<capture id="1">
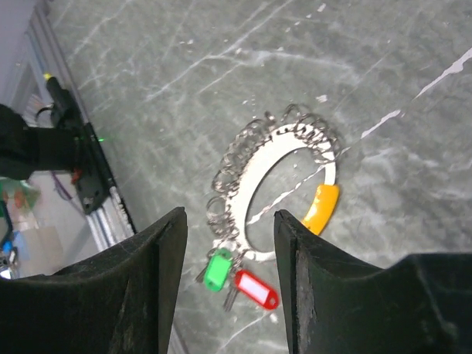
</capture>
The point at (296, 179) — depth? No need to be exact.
about 10 inches
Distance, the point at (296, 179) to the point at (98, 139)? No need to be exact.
about 13 inches
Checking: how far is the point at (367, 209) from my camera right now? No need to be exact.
about 9 inches
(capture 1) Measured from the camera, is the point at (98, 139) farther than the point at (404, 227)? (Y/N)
Y
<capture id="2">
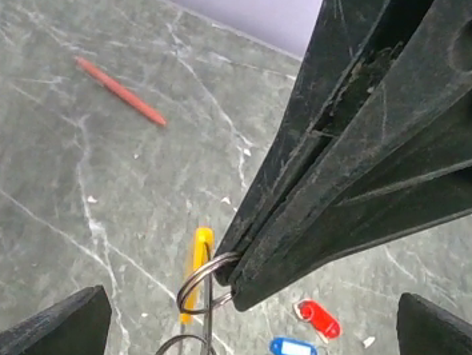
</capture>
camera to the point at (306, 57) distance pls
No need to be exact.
about 5 inches
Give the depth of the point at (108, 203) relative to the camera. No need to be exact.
about 22 inches
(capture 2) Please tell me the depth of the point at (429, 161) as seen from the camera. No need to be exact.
about 5 inches
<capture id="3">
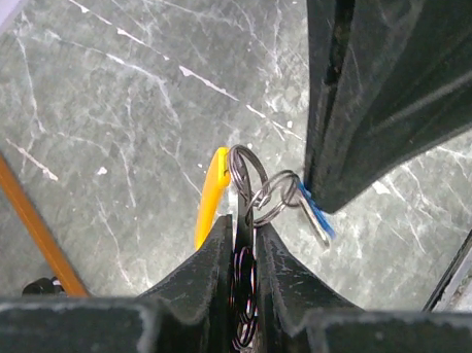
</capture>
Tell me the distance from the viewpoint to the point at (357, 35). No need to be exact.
about 4 inches
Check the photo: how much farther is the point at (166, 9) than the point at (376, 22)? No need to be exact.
about 20 inches
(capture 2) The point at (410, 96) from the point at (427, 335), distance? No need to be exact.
about 2 inches
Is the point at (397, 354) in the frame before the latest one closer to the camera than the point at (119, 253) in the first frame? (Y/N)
N
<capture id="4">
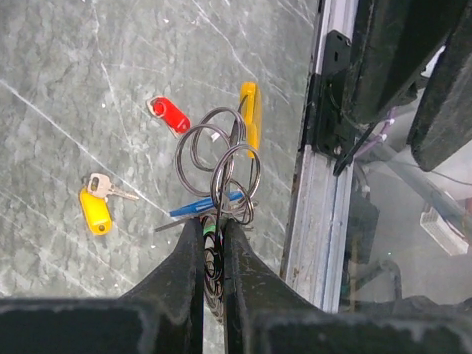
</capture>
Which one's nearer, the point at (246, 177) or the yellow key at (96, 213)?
the yellow key at (96, 213)
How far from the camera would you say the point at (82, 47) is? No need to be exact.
about 16 inches
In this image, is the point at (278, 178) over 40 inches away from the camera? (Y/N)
N
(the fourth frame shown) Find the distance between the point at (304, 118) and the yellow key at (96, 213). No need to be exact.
about 12 inches
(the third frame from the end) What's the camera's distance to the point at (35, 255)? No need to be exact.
about 20 inches
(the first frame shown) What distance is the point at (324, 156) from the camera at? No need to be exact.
about 9 inches
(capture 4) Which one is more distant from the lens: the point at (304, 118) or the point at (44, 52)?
the point at (304, 118)
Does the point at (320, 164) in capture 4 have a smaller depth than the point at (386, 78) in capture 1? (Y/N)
N
